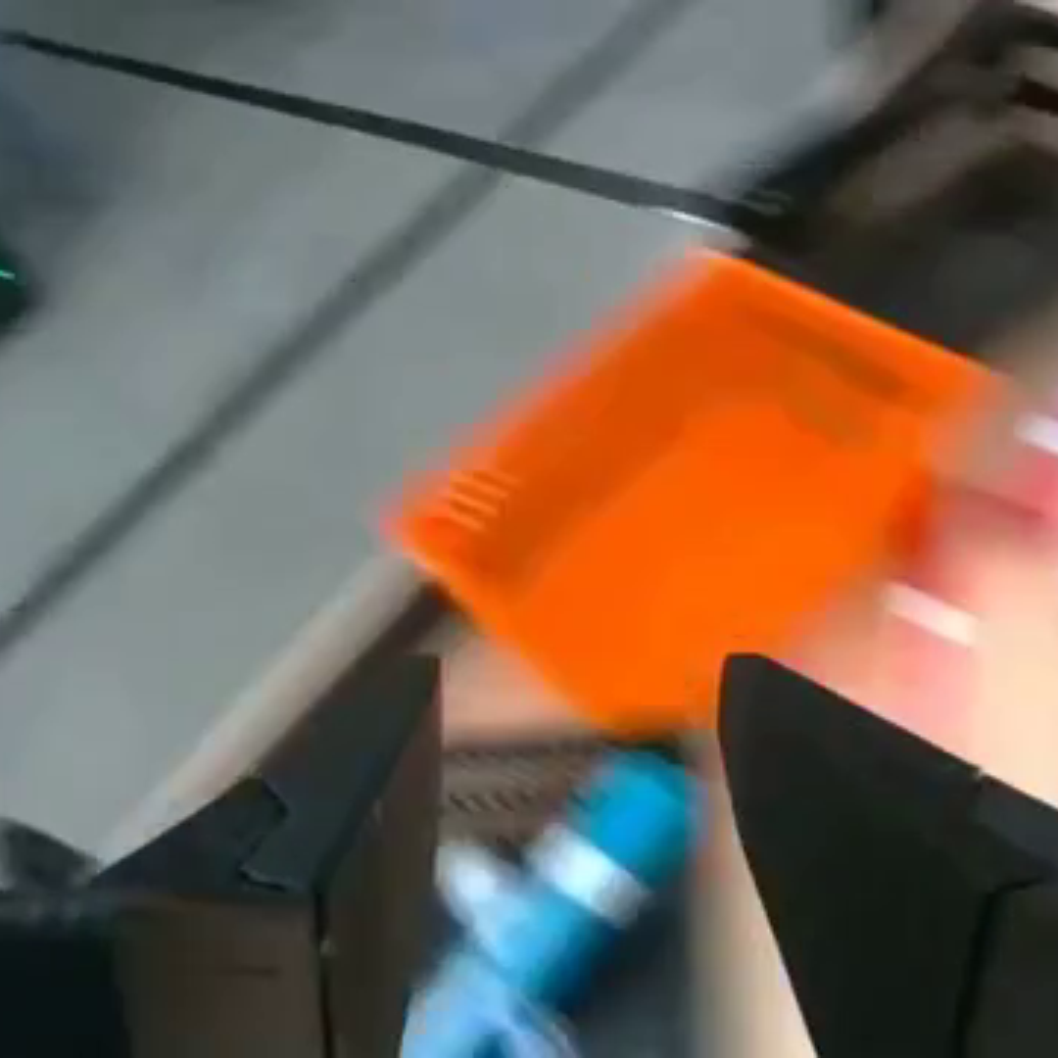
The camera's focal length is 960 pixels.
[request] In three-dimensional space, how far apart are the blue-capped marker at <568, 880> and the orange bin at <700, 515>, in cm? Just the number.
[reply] 14.7
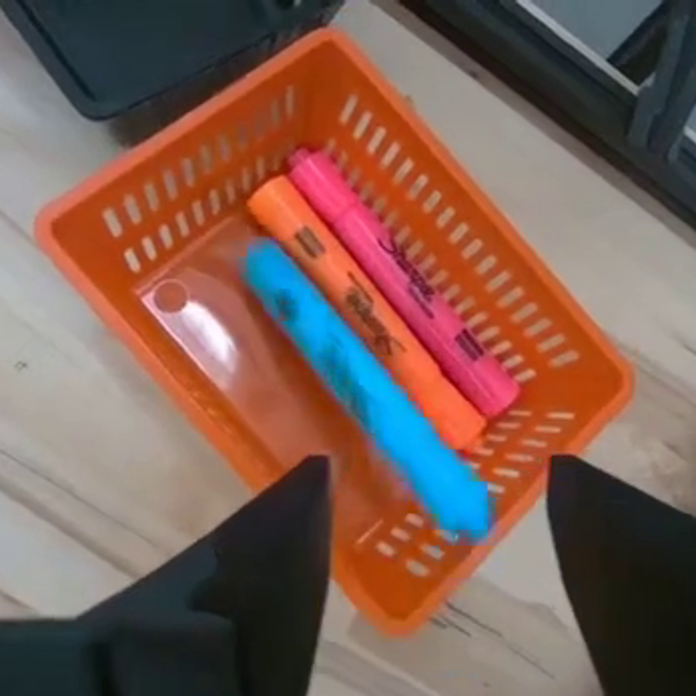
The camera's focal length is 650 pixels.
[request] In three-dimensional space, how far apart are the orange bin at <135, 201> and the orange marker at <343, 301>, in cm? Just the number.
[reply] 7.7
